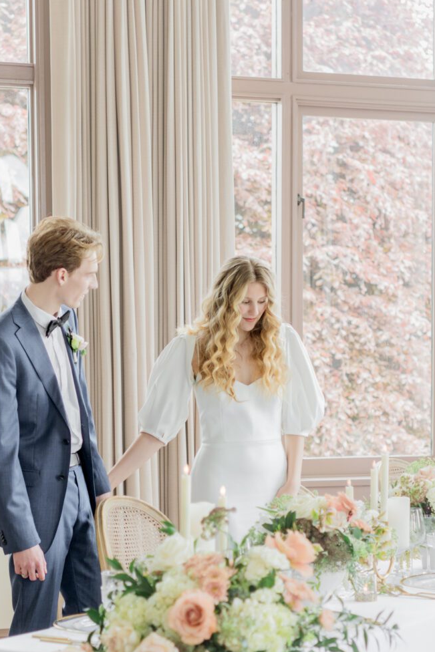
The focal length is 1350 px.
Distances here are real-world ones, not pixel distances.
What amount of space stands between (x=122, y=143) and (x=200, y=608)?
3.61 meters

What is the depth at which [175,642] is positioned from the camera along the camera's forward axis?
2.51 meters

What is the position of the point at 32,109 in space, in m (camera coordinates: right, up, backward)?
(-0.80, 0.93, -6.01)

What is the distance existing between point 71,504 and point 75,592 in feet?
0.95

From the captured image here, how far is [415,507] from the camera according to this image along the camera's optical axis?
3831 mm

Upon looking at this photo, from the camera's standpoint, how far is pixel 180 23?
5952 millimetres

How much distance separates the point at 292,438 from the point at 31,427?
1013mm

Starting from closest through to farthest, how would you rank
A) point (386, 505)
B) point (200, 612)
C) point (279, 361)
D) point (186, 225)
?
point (200, 612) < point (386, 505) < point (279, 361) < point (186, 225)

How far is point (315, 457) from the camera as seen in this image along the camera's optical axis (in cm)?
649

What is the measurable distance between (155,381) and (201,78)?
2.02 meters

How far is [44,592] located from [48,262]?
95cm

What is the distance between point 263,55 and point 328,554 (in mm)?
3933

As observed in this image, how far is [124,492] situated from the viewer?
5791 mm

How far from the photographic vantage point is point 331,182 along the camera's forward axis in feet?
21.6

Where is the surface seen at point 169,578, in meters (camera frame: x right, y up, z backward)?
(-0.09, -0.48, -2.55)

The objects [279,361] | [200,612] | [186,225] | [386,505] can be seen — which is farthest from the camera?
[186,225]

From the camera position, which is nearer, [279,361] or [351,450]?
[279,361]

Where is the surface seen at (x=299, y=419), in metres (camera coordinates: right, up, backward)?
(0.27, -0.31, -4.49)

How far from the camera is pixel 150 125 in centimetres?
590

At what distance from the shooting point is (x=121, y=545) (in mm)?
4186

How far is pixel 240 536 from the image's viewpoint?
4.15 metres

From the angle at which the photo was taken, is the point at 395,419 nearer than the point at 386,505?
No
